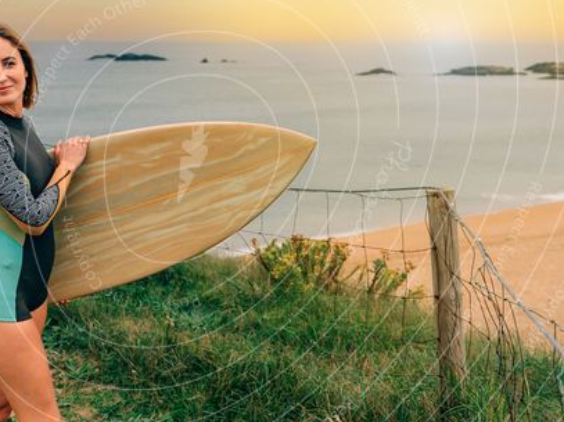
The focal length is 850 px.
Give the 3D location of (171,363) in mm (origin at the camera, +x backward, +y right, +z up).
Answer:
(-4609, -602, -828)

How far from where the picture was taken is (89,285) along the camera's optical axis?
11.2 feet

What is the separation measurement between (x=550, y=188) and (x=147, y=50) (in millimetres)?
9233

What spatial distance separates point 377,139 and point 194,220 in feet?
37.0

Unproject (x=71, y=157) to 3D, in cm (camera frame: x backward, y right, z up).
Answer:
(-302, -76, 19)

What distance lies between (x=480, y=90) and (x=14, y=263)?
1376cm

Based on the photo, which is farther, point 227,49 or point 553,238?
point 553,238

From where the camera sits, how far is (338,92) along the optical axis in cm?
1645

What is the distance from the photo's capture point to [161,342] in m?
4.76

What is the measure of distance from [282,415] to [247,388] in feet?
1.03

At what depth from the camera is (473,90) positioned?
55.0 ft

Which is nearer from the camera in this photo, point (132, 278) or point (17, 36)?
point (17, 36)

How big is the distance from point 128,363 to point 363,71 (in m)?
7.90

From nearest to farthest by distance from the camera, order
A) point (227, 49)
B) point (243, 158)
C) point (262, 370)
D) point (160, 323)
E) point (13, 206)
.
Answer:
point (13, 206) < point (243, 158) < point (262, 370) < point (160, 323) < point (227, 49)

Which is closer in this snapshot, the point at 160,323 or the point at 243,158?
the point at 243,158

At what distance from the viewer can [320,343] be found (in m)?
4.86

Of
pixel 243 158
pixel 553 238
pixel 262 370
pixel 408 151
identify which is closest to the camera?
pixel 243 158

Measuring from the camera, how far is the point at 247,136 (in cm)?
347

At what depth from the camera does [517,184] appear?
12.3 m

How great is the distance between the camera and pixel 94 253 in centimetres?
342

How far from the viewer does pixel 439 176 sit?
12.4 metres

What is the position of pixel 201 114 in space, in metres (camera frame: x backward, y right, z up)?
(-10.24, -0.97, 1.17)

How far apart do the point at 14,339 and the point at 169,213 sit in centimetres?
93
